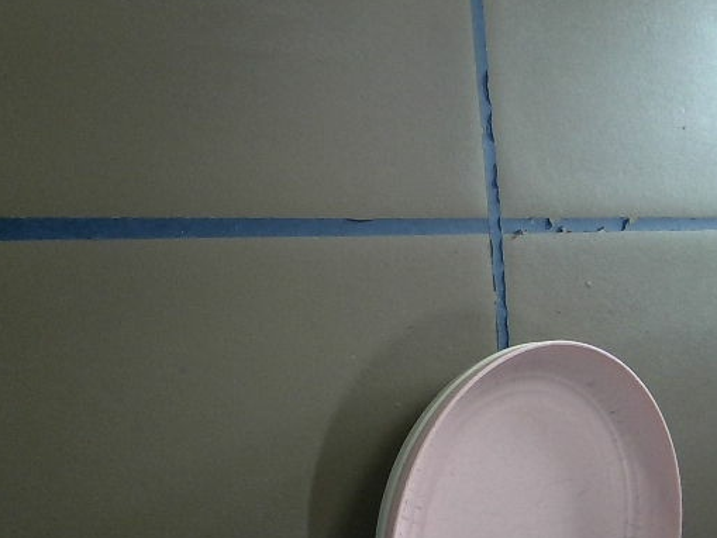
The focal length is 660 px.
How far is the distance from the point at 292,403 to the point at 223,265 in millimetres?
79

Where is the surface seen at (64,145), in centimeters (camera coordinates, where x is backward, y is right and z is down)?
(-29.4, -13.1, -5.5)

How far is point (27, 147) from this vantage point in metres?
0.29

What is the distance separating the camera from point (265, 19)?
345 millimetres

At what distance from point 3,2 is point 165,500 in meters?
0.23

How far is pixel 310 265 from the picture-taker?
13.72 inches

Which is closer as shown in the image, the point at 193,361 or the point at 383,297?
the point at 193,361

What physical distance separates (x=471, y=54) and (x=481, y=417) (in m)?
0.22

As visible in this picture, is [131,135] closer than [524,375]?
Yes

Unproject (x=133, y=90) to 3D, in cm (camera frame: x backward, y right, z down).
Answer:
(-31.0, -10.5, -8.3)

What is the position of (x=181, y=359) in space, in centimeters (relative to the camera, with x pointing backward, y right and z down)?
(-31.2, -8.4, 4.3)

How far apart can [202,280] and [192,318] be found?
0.062 feet

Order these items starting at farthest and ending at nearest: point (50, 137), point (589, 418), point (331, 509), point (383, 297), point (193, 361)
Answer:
point (589, 418) → point (383, 297) → point (331, 509) → point (193, 361) → point (50, 137)

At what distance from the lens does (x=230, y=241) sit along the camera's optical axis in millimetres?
328

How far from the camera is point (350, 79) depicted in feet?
1.21

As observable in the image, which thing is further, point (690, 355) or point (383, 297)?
point (690, 355)

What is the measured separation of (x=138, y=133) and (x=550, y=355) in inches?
10.07

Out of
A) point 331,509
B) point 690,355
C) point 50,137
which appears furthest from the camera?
point 690,355

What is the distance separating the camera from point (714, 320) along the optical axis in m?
0.52

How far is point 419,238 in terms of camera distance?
38.4 cm

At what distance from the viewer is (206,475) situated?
31.4 centimetres

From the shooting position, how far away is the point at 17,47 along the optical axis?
0.943 feet

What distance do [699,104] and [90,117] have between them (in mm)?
462
